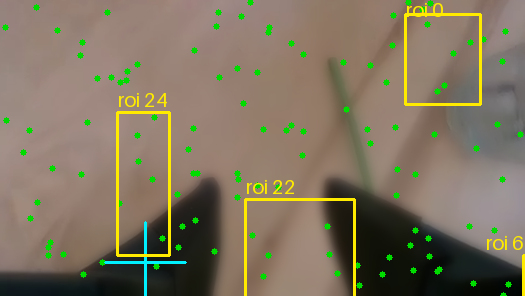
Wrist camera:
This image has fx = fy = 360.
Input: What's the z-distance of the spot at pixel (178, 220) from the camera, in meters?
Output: 0.075 m.
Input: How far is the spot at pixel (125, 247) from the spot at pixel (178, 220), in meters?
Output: 0.013 m.
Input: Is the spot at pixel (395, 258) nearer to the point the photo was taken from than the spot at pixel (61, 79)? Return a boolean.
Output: True
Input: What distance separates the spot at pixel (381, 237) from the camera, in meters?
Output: 0.072 m.
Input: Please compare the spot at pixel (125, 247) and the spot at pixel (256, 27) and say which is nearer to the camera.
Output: The spot at pixel (125, 247).
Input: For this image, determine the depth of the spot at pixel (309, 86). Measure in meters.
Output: 0.214 m.
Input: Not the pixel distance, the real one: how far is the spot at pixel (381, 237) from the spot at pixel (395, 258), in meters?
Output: 0.006 m.
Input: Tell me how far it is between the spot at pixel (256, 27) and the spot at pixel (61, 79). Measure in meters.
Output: 0.109 m.
